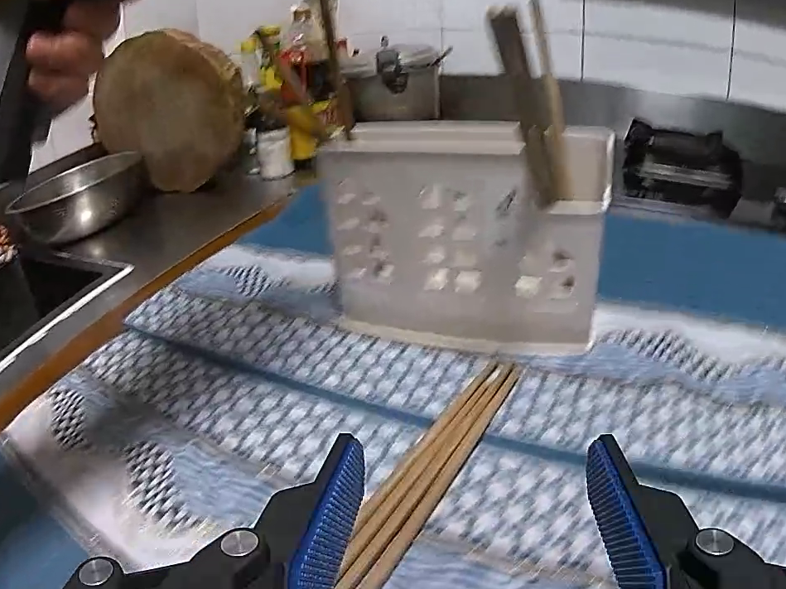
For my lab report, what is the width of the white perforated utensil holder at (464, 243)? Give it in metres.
0.187m.
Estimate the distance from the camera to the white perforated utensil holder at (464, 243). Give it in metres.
0.321m.
